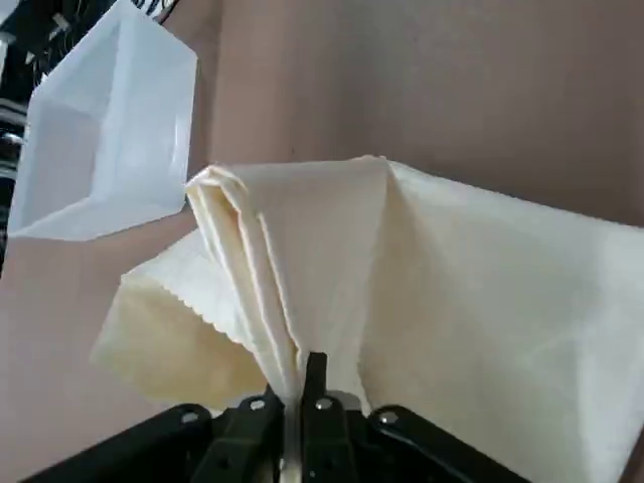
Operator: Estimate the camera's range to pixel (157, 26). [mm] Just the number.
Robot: 460
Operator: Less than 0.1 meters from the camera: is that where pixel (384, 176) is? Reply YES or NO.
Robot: NO
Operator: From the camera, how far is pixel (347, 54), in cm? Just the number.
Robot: 34.5
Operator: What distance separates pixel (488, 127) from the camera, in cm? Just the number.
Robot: 25.3
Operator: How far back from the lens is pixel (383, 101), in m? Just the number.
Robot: 0.311
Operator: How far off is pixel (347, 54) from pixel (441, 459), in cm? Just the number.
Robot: 33.9
